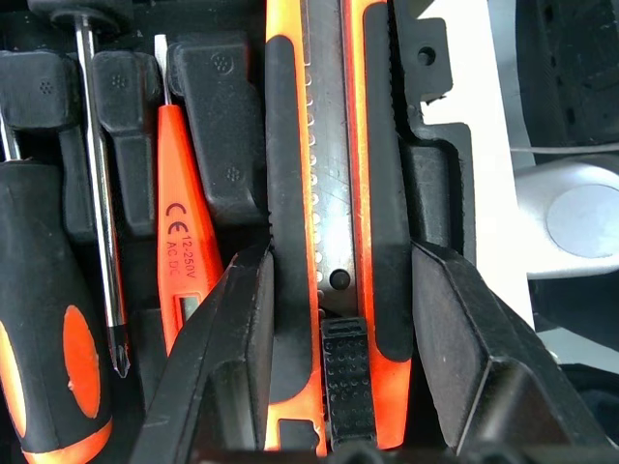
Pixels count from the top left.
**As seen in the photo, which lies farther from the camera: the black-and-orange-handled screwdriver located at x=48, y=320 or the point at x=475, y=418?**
the black-and-orange-handled screwdriver located at x=48, y=320

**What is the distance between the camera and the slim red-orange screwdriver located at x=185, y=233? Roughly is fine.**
4 inches

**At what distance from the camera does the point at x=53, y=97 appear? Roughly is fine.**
4 inches

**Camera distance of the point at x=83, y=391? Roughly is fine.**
4 inches

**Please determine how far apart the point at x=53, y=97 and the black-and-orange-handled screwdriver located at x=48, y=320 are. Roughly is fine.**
2 inches

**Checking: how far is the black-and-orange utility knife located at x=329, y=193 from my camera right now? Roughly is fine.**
4 inches

